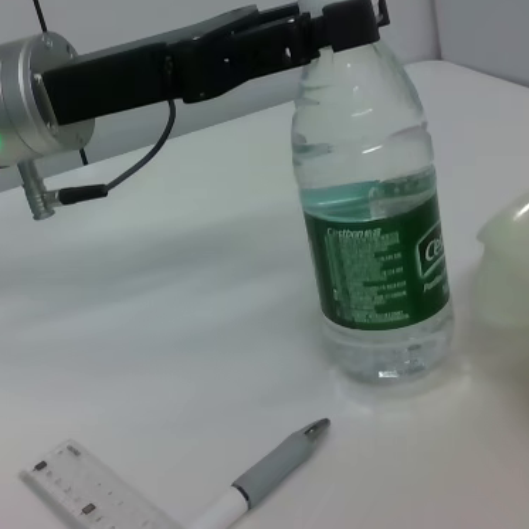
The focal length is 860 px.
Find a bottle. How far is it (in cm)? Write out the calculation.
Position in the image: (362, 146)
Edges: (305, 216), (435, 193)
Apparent span = sqrt((435 - 305)**2 + (216 - 193)**2) = 132 px
Physical span ~ 5.6 cm
Depth = focal length * physical span / apparent span = 860 * 5.6 / 132 = 36.5 cm
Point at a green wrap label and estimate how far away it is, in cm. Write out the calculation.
Position in the image: (380, 267)
Edges: (316, 275), (444, 257)
Apparent span = sqrt((444 - 316)**2 + (275 - 257)**2) = 129 px
Physical span ~ 5.7 cm
Depth = focal length * physical span / apparent span = 860 * 5.7 / 129 = 38.0 cm
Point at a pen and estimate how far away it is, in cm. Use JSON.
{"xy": [254, 485], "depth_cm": 35.0}
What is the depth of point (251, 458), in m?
0.377
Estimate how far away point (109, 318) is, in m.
0.515
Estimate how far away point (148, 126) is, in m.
0.814
